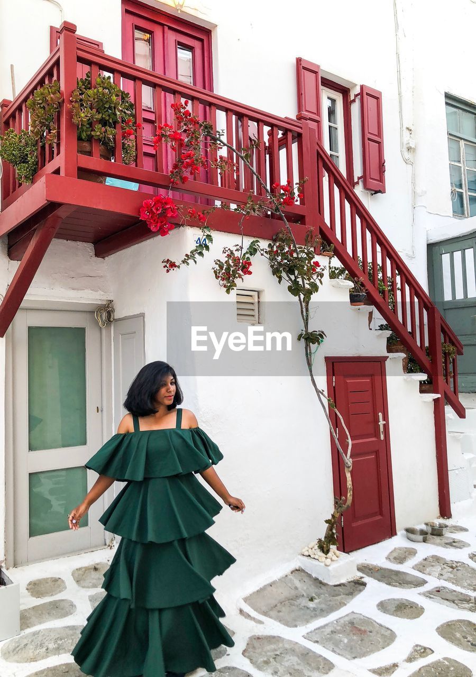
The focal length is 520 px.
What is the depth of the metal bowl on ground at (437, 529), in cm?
534.8
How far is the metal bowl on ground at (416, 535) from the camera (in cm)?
527.3
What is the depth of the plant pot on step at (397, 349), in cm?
587.1
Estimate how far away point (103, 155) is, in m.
3.605
